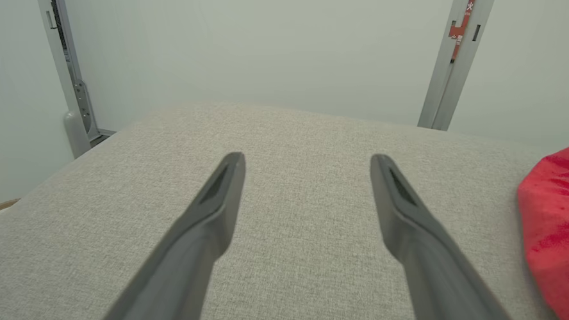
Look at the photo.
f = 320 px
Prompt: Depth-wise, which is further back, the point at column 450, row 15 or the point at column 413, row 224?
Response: The point at column 450, row 15

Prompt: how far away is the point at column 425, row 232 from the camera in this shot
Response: 76 millimeters

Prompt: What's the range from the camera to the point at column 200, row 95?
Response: 858 millimeters

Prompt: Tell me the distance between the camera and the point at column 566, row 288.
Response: 202 millimeters

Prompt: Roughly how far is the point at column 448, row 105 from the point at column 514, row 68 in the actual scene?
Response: 157 millimeters

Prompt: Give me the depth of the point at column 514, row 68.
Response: 661 millimeters

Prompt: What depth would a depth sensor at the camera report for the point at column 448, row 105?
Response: 737 millimeters

